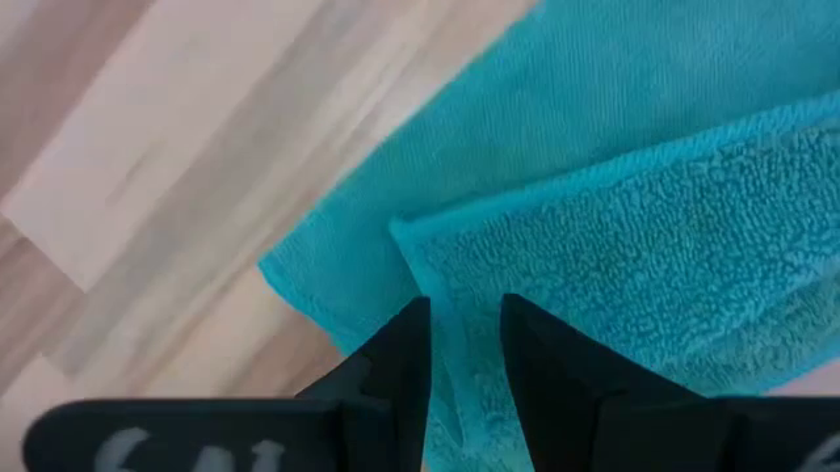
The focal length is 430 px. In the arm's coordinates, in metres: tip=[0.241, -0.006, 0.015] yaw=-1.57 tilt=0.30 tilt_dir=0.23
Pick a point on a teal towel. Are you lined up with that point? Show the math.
Teal towel: at (610, 76)
Where the gripper would land: (462, 300)
Gap right in the image ≈ 0.042 m
Gap up in the image ≈ 0.065 m
Image right, in the arm's axes = (cos(yaw), sin(yaw)) = (cos(-1.57), sin(-1.57)) = (0.001, -1.000)
Image up, in the arm's axes = (-sin(yaw), cos(yaw)) = (1.000, 0.001)
Move = gap right * image right + gap up * image up = 0.042 * (0.001, -1.000) + 0.065 * (1.000, 0.001) = (0.065, -0.042) m
Target = tip + move = (0.241, -0.006) + (0.065, -0.042) = (0.306, -0.048) m
Length of the move = sqrt(0.065^2 + (-0.042)^2) = 0.077 m
Lined up (within 0.02 m)? 0.077 >= 0.02, so no
